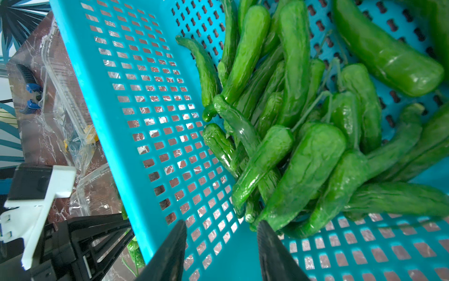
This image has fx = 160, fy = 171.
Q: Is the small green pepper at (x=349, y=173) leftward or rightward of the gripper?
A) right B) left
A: A) right
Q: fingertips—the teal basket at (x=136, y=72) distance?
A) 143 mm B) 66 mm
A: A) 143 mm
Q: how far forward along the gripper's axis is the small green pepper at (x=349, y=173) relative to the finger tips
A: 12 mm
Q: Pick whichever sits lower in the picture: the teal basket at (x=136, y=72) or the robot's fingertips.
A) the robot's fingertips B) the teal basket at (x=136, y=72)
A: A) the robot's fingertips
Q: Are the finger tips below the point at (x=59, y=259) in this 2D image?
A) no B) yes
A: A) no
